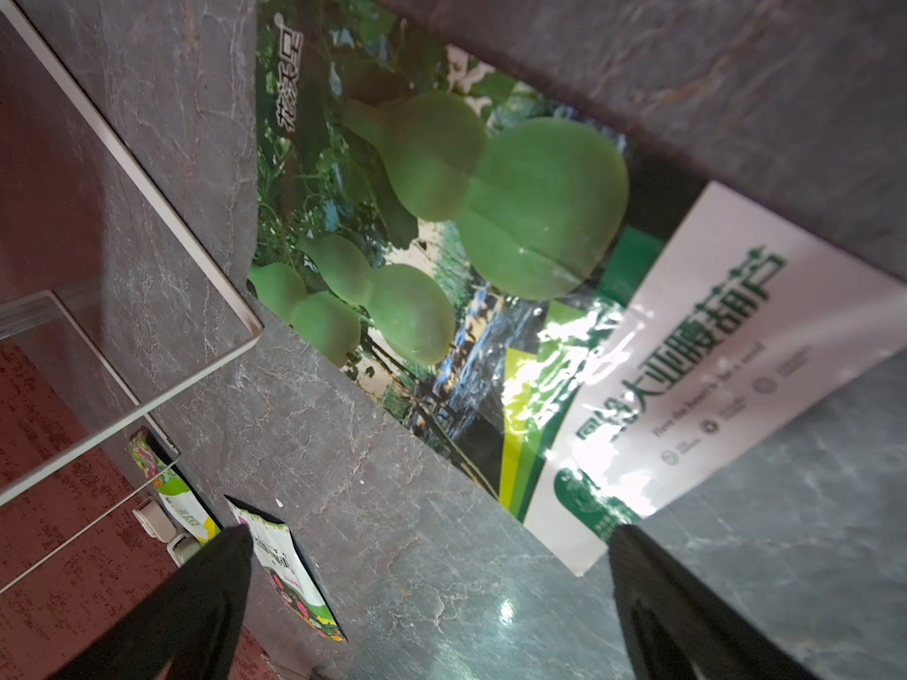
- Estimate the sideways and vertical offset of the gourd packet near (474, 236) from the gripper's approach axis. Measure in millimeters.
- Right 13 mm and up 62 mm
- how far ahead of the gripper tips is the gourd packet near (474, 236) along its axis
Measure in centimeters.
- 4.7 cm
